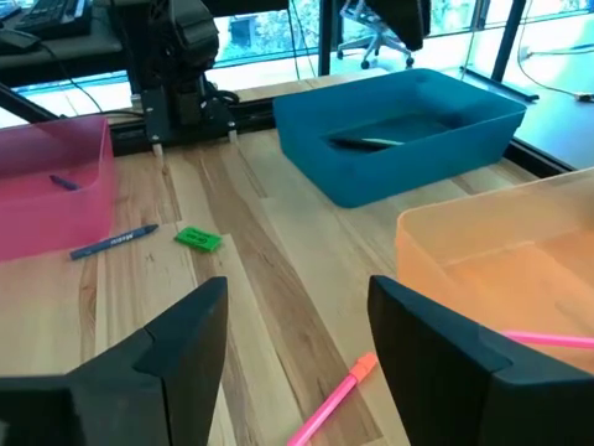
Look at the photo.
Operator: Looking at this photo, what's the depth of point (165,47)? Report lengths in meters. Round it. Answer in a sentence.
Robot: Seen from the camera, point (165,47) lies at a depth of 0.49 meters.
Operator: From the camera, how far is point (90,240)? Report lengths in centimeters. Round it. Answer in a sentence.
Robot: Relative to the camera, point (90,240) sits at a depth of 40 centimeters.
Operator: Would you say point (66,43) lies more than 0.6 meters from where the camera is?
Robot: yes
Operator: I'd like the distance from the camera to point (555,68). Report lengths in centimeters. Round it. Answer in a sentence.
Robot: Point (555,68) is at a depth of 347 centimeters.
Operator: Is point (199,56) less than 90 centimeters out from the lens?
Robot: yes
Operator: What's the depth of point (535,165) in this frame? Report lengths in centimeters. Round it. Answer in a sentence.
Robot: The depth of point (535,165) is 49 centimeters.
